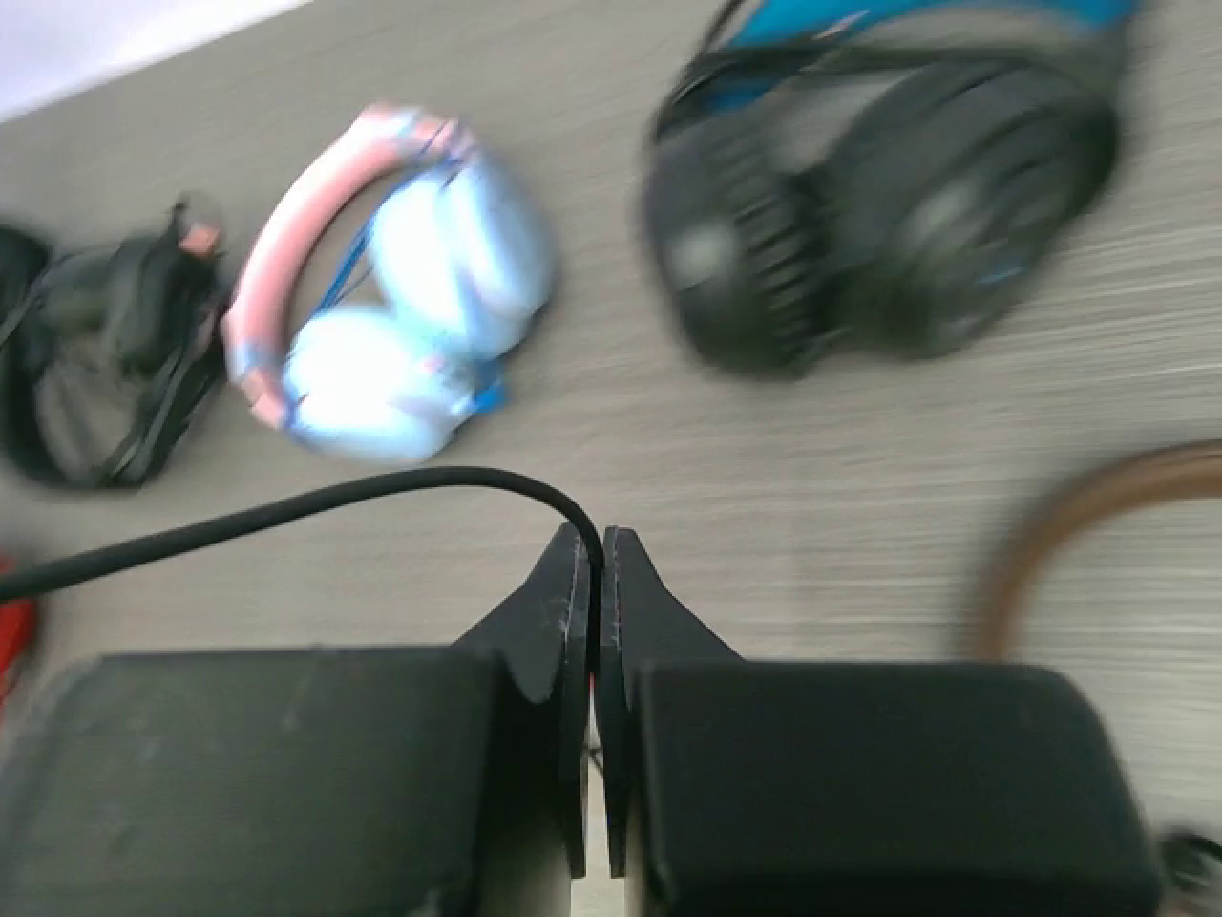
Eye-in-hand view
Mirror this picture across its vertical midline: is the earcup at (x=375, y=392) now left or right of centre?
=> Right
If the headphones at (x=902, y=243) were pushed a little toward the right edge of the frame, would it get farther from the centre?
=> Yes
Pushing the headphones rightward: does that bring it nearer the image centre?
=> No
